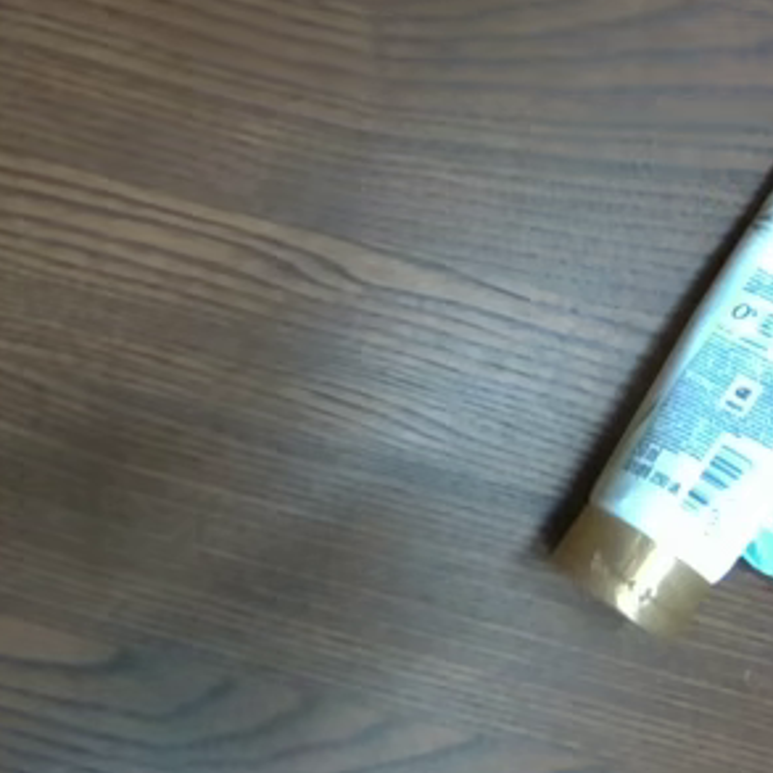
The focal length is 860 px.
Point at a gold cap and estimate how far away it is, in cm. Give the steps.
Pixel: (610, 557)
Edges: (568, 530), (693, 614)
Span in the image = √((693 - 568)² + (614 - 530)²) = 151 px
Physical span ≈ 4.7 cm
Depth = focal length · physical span / span in the image = 860 · 4.7 / 151 = 26.8 cm
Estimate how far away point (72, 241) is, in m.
0.308
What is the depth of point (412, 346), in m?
0.313
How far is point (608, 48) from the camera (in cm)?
31.6
